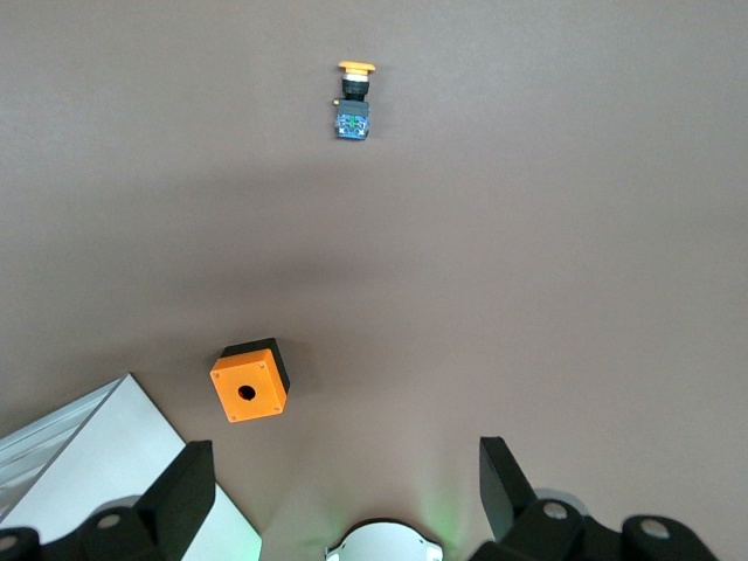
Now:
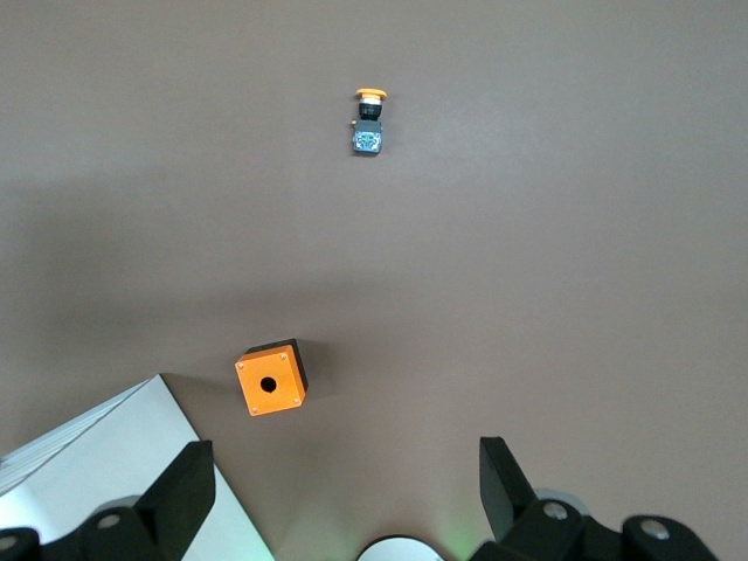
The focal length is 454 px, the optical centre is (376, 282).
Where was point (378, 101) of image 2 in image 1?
[364, 77]
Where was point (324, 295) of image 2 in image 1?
[305, 293]
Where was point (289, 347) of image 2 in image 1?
[268, 352]
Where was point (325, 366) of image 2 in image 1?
[308, 365]
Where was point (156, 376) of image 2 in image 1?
[127, 376]
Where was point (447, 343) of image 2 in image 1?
[437, 342]
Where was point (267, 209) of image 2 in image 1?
[237, 200]
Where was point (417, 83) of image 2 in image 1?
[413, 53]
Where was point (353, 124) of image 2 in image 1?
[336, 104]
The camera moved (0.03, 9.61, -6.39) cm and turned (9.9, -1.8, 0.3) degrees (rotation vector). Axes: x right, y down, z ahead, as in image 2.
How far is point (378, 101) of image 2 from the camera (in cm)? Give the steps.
Match in image 1: (364, 77)
Lens distortion: small
Without the rotation = (364, 77) rotated by (-9.9, 1.8, -0.3) degrees = (378, 166)
Disparity in y = 166 - 101 = 65 px
Pixels from centre = 166 - 282 = -116 px
Depth = (focal length · move down - pixels from centre · move ahead) / disparity = (454 · 9.61 - (-116) · (-6.39)) / 65 = (4362.94 - 741.24) / 65 = 3621.7 / 65 = 55.7 cm
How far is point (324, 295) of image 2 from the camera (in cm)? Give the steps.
Match in image 1: (305, 293)
Lens distortion: small
Without the rotation = (305, 293) rotated by (-9.9, 1.8, -0.3) degrees = (319, 373)
Disparity in y = 373 - 295 = 78 px
Pixels from centre = 373 - 282 = 91 px
Depth = (focal length · move down - pixels from centre · move ahead) / disparity = (454 · 9.61 - 91 · (-6.39)) / 78 = (4362.94 - (-581.49)) / 78 = 4944.43 / 78 = 63.4 cm
